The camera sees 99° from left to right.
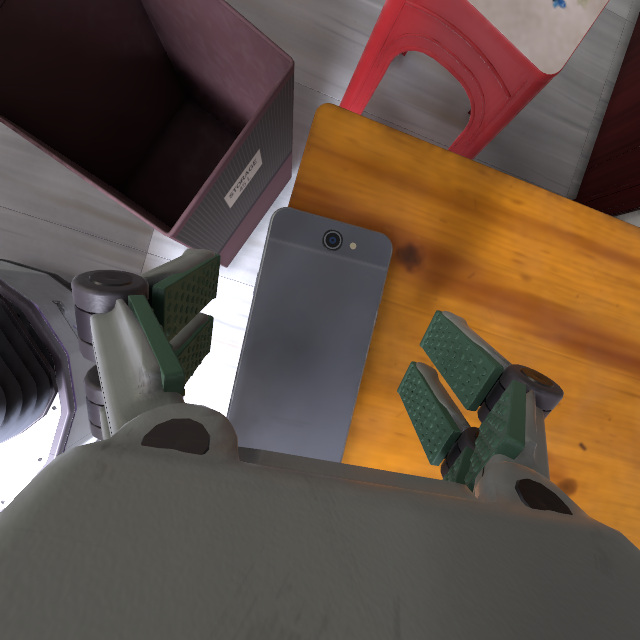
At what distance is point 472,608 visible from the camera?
2.7 centimetres

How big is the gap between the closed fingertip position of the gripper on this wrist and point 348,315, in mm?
45

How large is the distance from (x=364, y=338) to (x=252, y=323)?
6.9 centimetres

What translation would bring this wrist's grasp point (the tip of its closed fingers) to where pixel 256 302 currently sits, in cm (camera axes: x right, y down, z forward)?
(-3.8, -1.8, 3.3)

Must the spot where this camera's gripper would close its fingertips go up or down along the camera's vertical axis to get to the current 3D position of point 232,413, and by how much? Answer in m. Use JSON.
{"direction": "down", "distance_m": 0.049}

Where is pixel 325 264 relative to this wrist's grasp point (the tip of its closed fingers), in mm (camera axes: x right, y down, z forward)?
(3, -41, 36)

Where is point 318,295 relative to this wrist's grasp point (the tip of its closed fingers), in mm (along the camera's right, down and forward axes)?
(-1, -22, 37)

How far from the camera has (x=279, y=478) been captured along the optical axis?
34 millimetres

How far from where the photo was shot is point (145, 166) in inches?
30.41

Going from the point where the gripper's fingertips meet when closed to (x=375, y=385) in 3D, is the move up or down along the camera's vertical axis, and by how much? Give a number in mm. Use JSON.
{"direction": "down", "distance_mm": 36}

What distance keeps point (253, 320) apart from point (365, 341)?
0.230 feet

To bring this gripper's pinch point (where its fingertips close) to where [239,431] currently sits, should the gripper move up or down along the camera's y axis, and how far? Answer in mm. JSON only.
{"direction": "down", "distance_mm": 60}

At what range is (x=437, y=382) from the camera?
0.422 feet

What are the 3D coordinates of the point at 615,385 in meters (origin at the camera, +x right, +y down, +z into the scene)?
(0.220, 0.049, 0.203)

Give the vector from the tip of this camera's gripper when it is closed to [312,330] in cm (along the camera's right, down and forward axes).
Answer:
(-0.5, -0.1, 3.8)

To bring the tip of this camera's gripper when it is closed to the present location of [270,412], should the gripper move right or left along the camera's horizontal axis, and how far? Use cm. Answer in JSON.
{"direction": "left", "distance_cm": 3.0}

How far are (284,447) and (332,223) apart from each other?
14.1 cm

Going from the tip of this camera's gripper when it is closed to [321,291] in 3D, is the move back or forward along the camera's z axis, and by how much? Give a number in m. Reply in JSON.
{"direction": "forward", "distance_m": 0.037}

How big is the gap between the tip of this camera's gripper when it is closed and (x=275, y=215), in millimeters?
80

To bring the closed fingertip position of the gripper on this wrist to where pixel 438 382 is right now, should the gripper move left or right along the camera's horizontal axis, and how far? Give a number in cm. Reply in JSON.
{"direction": "right", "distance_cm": 5.6}
